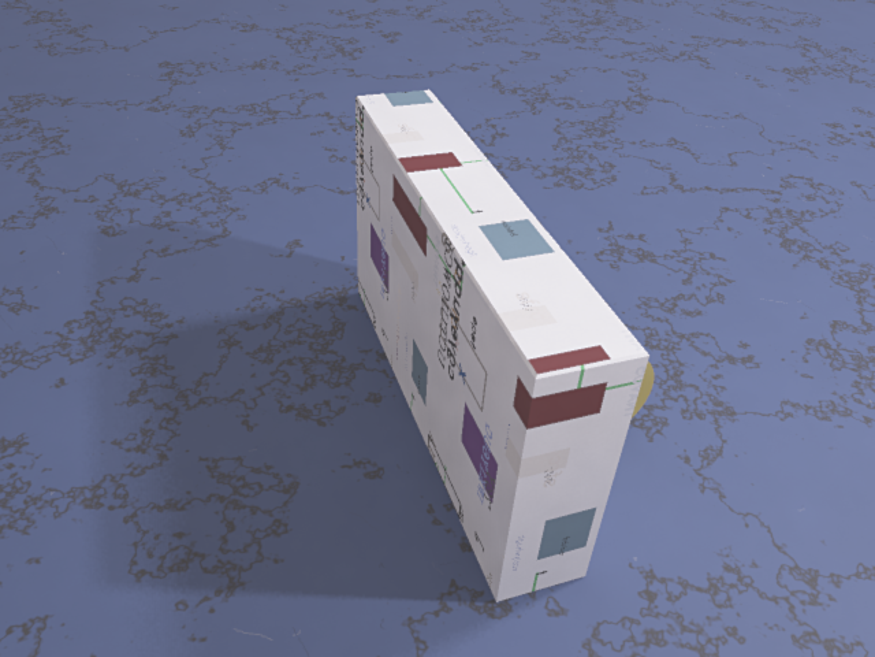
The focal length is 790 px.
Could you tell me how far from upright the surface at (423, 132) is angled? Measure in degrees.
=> 90
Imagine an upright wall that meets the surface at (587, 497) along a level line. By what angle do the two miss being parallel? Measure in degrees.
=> 0
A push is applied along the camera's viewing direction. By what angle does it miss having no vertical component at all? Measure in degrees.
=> 39
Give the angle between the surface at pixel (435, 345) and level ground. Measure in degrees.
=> 90
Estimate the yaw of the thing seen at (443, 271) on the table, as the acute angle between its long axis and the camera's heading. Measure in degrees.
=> 22
